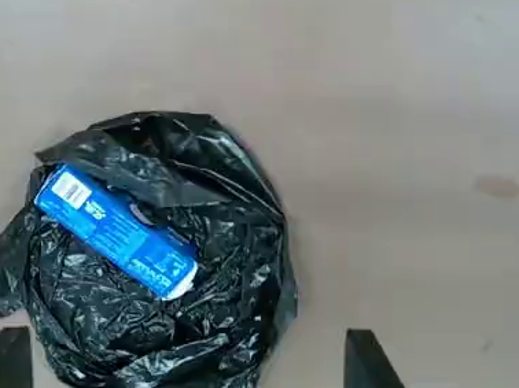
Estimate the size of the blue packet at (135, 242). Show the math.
True size ≈ 18.7 cm
Opposite edges: (48, 179), (191, 282)
Size in the image = √((191 - 48)² + (282 - 179)²) = 176 px
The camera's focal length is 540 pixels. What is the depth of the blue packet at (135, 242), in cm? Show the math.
Distance = focal length × true size / size in the image = 540 × 18.7 / 176 = 57.4 cm
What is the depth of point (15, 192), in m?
0.614
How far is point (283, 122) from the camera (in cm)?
58.9
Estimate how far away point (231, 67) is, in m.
0.575
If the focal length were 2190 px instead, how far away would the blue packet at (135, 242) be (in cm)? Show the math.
Distance = focal length × true size / size in the image = 2190 × 18.7 / 176 = 232.7 cm
